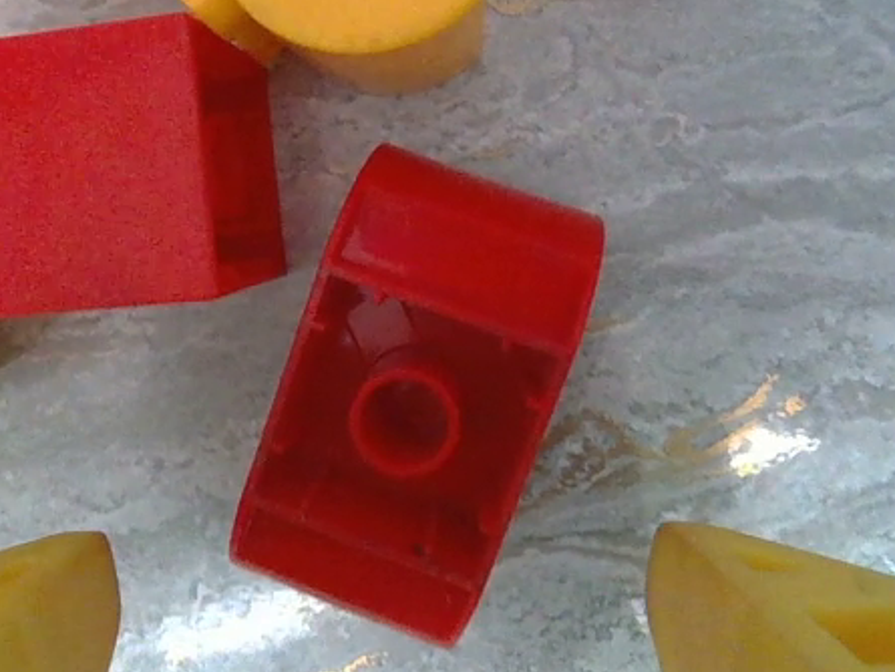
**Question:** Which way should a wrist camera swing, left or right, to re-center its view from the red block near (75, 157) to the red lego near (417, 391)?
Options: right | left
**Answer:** right

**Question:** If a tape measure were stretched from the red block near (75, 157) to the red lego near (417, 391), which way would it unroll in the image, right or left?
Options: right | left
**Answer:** right

